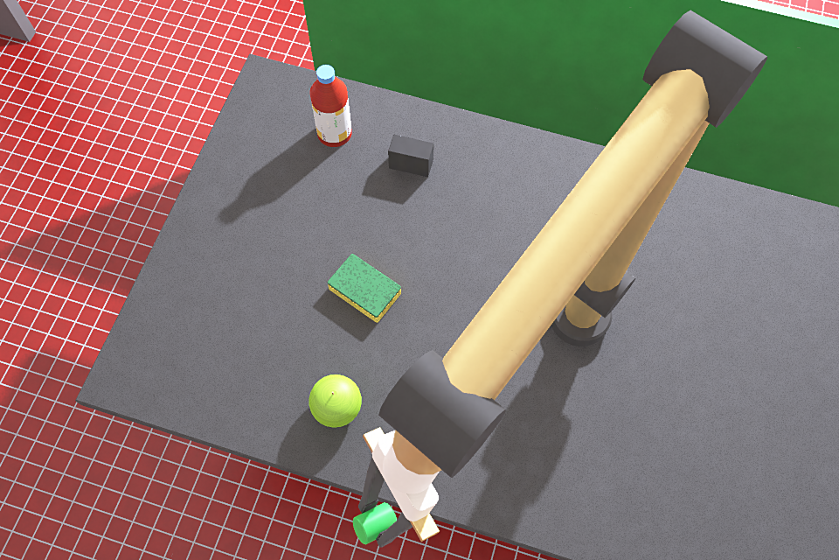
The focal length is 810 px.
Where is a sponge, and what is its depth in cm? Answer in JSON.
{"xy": [364, 288], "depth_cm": 138.4}
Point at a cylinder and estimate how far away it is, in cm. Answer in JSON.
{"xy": [373, 522], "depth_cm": 92.9}
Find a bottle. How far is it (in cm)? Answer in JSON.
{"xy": [330, 108], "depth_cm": 142.6}
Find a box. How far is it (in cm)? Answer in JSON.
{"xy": [411, 155], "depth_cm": 146.1}
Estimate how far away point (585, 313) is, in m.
1.298
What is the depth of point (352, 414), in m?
1.270
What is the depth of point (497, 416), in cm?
69.1
